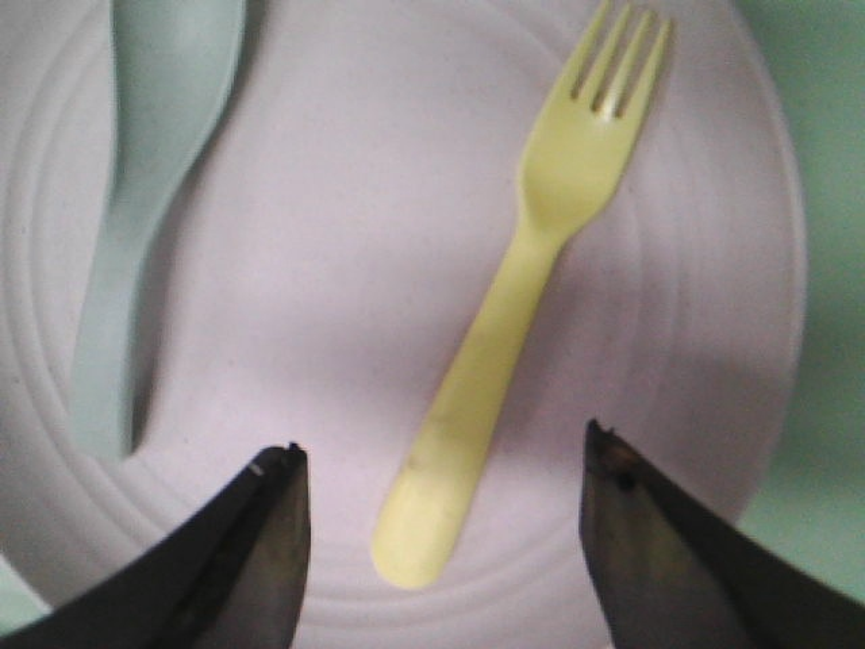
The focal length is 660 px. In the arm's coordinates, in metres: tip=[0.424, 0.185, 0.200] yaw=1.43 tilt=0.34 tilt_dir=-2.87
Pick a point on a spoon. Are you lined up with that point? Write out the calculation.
Spoon: at (176, 47)
Where the gripper would land: (477, 415)
Gap right in the image ~ -0.073 m
Gap up in the image ~ 0.098 m
Image right, in the arm's axes = (cos(yaw), sin(yaw)) = (cos(1.43), sin(1.43)) = (0.140, 0.990)
Image up, in the arm's axes = (-sin(yaw), cos(yaw)) = (-0.990, 0.140)
Move = gap right * image right + gap up * image up = -0.073 * (0.140, 0.990) + 0.098 * (-0.990, 0.140) = (-0.107, -0.059) m
New position = tip + move = (0.424, 0.185) + (-0.107, -0.059) = (0.317, 0.126) m
Distance to move = sqrt((-0.107)**2 + (-0.059)**2) = 0.122 m
Lined up (within 0.02 m)? 0.122 >= 0.02, so no
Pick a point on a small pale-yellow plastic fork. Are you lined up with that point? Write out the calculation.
Small pale-yellow plastic fork: at (589, 121)
Where the gripper would land: (477, 415)
Gap right in the image ~ 0.032 m
Gap up in the image ~ 0.076 m
Image right, in the arm's axes = (cos(yaw), sin(yaw)) = (cos(1.43), sin(1.43)) = (0.140, 0.990)
Image up, in the arm's axes = (-sin(yaw), cos(yaw)) = (-0.990, 0.140)
Move = gap right * image right + gap up * image up = 0.032 * (0.140, 0.990) + 0.076 * (-0.990, 0.140) = (-0.071, 0.042) m
New position = tip + move = (0.424, 0.185) + (-0.071, 0.042) = (0.353, 0.227) m
Distance to move = sqrt((-0.071)**2 + 0.042**2) = 0.082 m
Lined up (within 0.02 m)? 0.082 >= 0.02, so no
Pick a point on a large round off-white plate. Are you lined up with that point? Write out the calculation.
Large round off-white plate: at (329, 253)
Where the gripper would land: (477, 415)
Gap right in the image ~ -0.041 m
Gap up in the image ~ 0.045 m
Image right, in the arm's axes = (cos(yaw), sin(yaw)) = (cos(1.43), sin(1.43)) = (0.140, 0.990)
Image up, in the arm's axes = (-sin(yaw), cos(yaw)) = (-0.990, 0.140)
Move = gap right * image right + gap up * image up = -0.041 * (0.140, 0.990) + 0.045 * (-0.990, 0.140) = (-0.050, -0.034) m
New position = tip + move = (0.424, 0.185) + (-0.050, -0.034) = (0.374, 0.151) m
Distance to move = sqrt((-0.050)**2 + (-0.034)**2) = 0.060 m
Lined up (within 0.02 m)? 0.060 >= 0.02, so no
